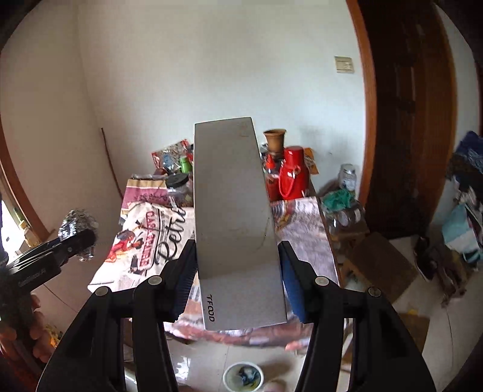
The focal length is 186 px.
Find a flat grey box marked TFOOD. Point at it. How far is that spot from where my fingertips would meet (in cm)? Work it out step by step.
Where the fingertips would meet: pixel (237, 250), depth ≈ 12.9 cm
Flat grey box marked TFOOD: pixel (235, 222), depth ≈ 11.1 cm
Ahead = object depth − fingertip depth = 11.1 − 12.9 = -1.8 cm
Right of the fingertips ≈ -0.1 cm
Down from the fingertips ≈ -2.3 cm
Distance = √(ahead² + right² + down²) = √((-1.8)² + (-0.1)² + (-2.3)²) = 2.9 cm
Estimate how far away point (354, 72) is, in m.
0.57
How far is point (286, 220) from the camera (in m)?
0.57
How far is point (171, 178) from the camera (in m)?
0.67
